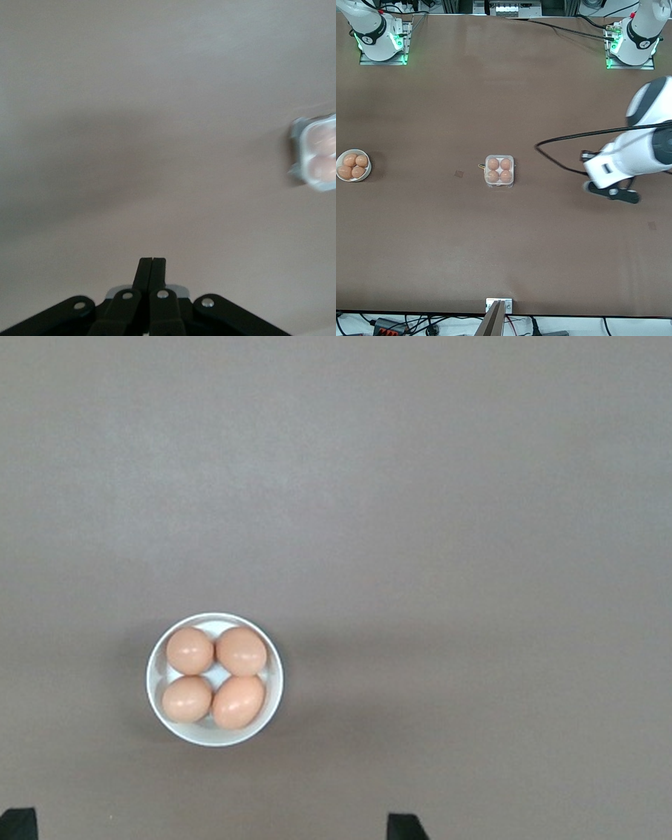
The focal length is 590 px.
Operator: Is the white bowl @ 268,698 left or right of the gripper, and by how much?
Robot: The side offset from the fingertips to the white bowl @ 268,698 works out to 2.5 cm to the right.
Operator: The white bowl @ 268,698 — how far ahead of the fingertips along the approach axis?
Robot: Looking down the gripper's axis, the fingertips are behind the white bowl @ 268,698 by 36.5 cm.
